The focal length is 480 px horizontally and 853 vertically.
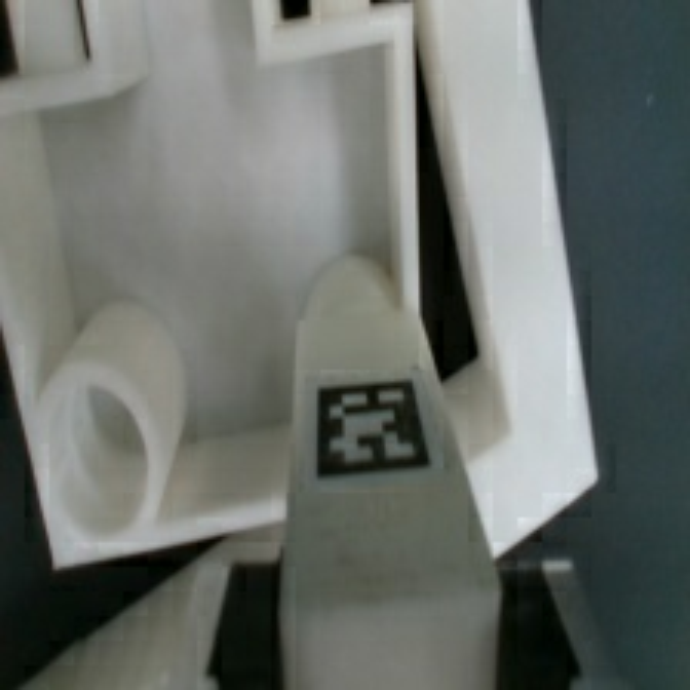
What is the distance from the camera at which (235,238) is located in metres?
0.146

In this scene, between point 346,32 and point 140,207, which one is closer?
point 346,32

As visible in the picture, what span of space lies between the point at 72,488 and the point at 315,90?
0.092 meters

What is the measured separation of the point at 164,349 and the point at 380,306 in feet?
0.234

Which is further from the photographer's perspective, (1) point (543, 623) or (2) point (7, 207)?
(2) point (7, 207)

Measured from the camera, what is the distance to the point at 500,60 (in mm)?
112

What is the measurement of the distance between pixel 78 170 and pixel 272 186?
0.054 metres

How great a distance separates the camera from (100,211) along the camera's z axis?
0.463 ft

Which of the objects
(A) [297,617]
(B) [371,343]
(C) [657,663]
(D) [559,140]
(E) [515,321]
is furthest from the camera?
(C) [657,663]

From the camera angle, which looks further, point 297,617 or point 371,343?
point 371,343

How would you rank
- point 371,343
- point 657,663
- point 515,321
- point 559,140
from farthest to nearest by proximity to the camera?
point 657,663 > point 559,140 > point 515,321 > point 371,343

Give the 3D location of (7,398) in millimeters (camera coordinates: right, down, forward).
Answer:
(-107, 10, 153)

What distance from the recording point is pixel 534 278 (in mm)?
124

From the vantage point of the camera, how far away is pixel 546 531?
17.6 centimetres

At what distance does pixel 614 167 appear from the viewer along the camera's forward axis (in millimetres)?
149

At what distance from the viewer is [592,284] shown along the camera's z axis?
6.19 inches

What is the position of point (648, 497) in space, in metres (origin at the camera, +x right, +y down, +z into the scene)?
(0.108, 0.032, 0.176)

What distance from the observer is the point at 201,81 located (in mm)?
136

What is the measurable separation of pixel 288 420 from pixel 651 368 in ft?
0.402

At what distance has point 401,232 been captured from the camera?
0.129 metres

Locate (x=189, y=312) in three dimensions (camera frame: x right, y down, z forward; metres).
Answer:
(-0.049, -0.005, 0.149)

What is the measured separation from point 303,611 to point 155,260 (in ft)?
0.335
